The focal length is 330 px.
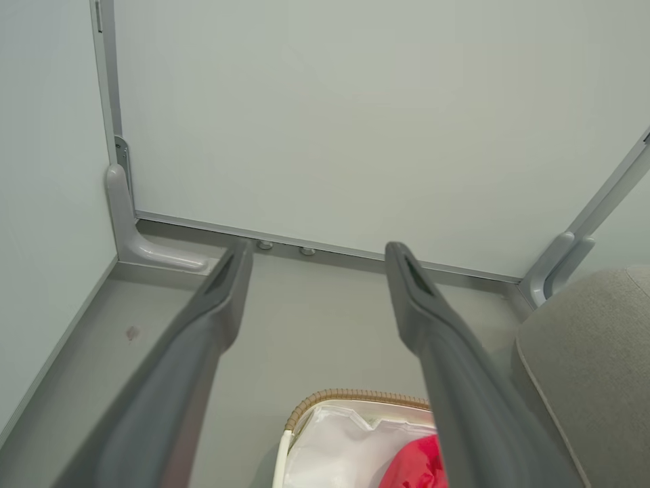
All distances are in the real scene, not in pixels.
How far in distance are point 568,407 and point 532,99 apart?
0.51 meters

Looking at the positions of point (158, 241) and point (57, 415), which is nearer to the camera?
point (57, 415)

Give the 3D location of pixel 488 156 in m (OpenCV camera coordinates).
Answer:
(0.319, -0.171, 0.645)

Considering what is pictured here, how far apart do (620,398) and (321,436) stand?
392 millimetres

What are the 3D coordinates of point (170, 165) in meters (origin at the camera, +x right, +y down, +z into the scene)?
(-0.295, -0.151, 0.612)

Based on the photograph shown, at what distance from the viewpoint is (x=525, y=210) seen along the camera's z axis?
734 millimetres

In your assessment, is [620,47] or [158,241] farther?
[158,241]

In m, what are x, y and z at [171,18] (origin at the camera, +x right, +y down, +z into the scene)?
(-0.228, -0.337, 0.462)

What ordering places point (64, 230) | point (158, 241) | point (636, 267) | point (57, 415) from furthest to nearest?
point (158, 241)
point (636, 267)
point (57, 415)
point (64, 230)

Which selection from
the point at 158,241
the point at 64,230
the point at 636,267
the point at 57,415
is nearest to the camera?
the point at 64,230

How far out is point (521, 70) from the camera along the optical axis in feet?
1.80

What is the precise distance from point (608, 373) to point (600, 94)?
1.559 ft

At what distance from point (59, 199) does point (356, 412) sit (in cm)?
45.6

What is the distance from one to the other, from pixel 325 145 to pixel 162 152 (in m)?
0.30

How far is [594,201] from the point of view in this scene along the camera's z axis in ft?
2.41

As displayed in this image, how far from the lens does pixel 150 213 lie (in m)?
0.68

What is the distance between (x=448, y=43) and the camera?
51.5cm

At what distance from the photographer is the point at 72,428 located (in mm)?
433

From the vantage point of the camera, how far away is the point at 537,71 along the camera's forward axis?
1.808ft

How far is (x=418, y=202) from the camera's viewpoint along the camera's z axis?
2.313 feet

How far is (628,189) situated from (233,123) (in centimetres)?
84.0

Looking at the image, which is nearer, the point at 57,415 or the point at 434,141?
the point at 57,415

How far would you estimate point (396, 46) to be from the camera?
0.51 m
